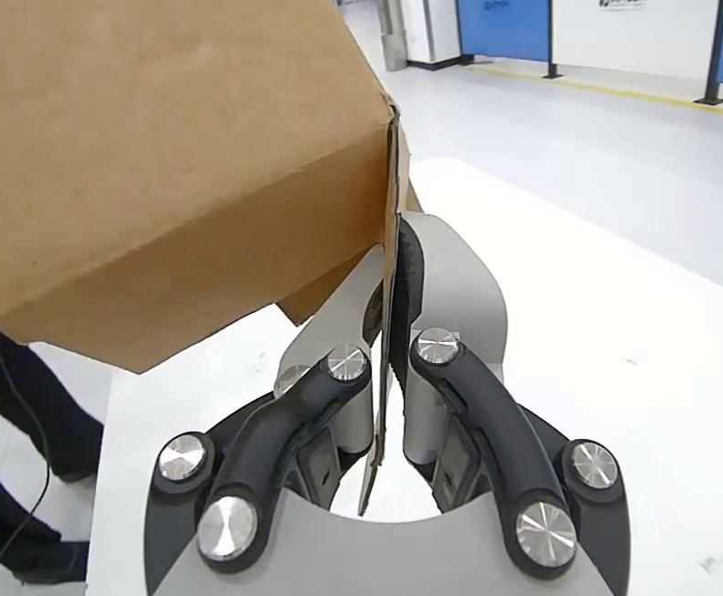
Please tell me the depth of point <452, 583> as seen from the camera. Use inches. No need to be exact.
about 2 in

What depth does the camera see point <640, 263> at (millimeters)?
about 446 mm

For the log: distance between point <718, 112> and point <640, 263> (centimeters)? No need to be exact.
about 278 cm

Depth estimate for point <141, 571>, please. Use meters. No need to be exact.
about 0.33 m

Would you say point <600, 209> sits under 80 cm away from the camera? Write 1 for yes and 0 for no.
0

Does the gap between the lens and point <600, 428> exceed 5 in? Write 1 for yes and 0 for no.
1

